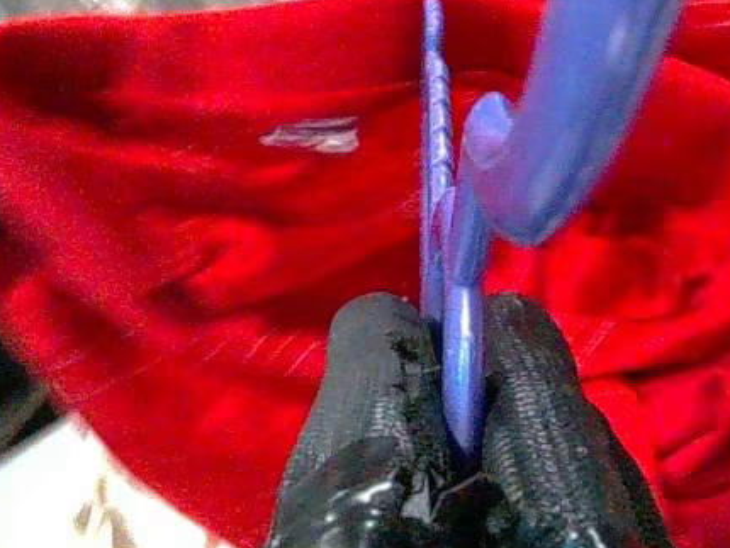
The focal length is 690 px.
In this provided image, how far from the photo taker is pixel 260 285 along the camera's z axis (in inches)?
9.05

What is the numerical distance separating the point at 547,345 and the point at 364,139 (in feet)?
0.577

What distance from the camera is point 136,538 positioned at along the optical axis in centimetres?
36.8

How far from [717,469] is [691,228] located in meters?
0.102

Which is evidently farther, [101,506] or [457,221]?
[101,506]

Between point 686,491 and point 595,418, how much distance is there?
15.9cm

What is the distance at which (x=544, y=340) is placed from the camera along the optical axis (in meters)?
0.075

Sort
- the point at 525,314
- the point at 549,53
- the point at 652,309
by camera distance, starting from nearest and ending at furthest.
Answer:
the point at 549,53
the point at 525,314
the point at 652,309

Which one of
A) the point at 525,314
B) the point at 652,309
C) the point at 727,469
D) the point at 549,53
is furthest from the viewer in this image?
the point at 652,309

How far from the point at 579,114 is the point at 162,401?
211 millimetres

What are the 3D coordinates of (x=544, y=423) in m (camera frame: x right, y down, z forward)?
(0.017, 0.014, 0.063)

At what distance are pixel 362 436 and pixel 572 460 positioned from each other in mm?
19

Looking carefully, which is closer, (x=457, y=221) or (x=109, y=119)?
(x=457, y=221)

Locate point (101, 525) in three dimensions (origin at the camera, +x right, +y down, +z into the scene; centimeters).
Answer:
(-15.2, 14.5, 39.7)

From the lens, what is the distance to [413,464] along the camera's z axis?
60 millimetres

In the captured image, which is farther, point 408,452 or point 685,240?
point 685,240

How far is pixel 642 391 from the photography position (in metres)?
0.227

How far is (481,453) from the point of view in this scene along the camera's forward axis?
0.066m

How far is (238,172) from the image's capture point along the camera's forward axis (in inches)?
9.24

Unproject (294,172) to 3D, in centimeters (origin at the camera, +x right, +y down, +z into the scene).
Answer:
(-2.4, -3.5, 23.9)

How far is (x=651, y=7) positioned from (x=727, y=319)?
208mm

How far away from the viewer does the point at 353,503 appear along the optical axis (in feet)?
0.183

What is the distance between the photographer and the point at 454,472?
0.215 feet
